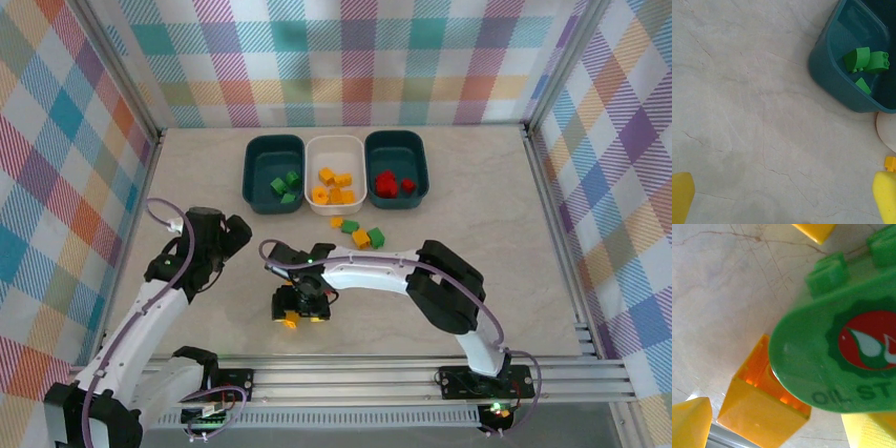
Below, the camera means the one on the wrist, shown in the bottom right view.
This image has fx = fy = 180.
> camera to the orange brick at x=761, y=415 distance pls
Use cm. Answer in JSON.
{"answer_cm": 7.8}
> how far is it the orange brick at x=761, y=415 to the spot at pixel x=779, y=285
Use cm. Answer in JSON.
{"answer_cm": 5.6}
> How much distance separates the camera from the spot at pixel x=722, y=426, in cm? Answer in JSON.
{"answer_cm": 15.6}
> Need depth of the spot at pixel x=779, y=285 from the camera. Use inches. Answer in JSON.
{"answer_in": 3.0}
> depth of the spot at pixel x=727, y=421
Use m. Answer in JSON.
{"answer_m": 0.084}
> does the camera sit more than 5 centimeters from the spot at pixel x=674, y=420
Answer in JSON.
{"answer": true}
